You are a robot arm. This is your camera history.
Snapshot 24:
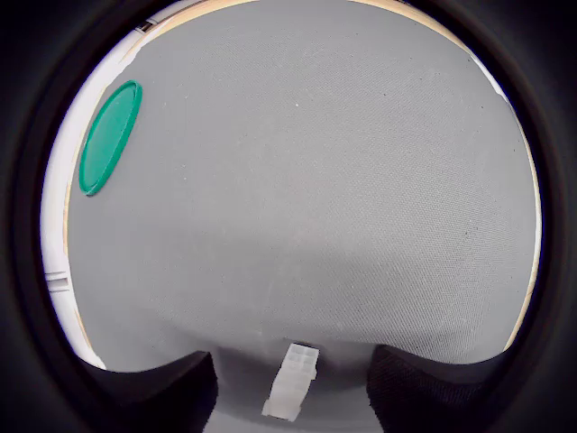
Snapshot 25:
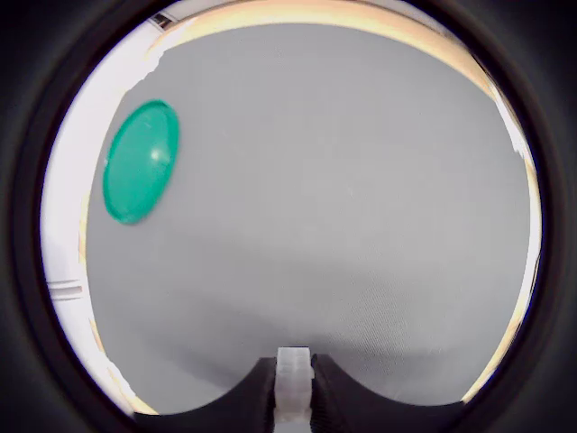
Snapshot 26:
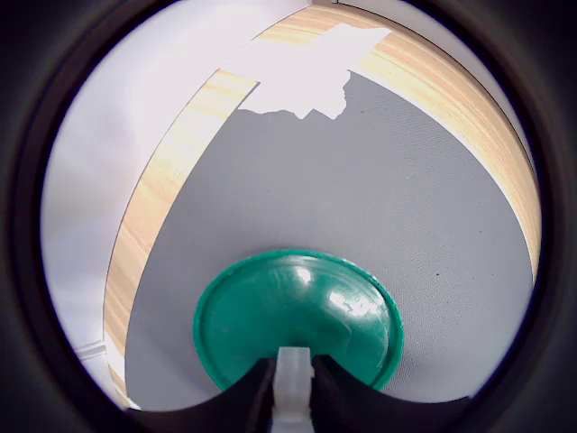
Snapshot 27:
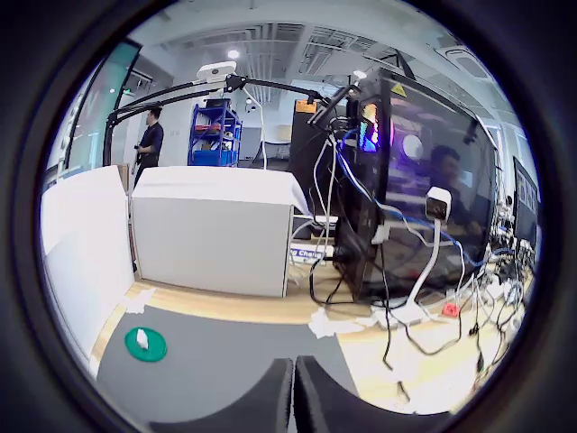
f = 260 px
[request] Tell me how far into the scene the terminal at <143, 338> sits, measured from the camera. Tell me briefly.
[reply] The terminal at <143, 338> sits about 281 millimetres away.
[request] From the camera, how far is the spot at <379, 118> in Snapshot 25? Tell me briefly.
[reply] It's roughly 106 millimetres from the lens.
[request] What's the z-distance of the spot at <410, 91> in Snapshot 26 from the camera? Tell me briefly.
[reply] Its depth is about 92 millimetres.
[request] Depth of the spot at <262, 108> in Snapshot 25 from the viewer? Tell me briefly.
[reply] I'd say 117 millimetres.
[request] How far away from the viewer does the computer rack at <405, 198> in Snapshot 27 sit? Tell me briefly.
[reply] Approximately 431 millimetres.
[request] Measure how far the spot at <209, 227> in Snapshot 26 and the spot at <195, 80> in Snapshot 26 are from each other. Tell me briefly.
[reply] Just about 78 millimetres.
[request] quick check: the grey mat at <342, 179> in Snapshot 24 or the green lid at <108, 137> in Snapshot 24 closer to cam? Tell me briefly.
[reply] The grey mat, I think.
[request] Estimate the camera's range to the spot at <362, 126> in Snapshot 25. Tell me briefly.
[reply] Depth: 107 millimetres.
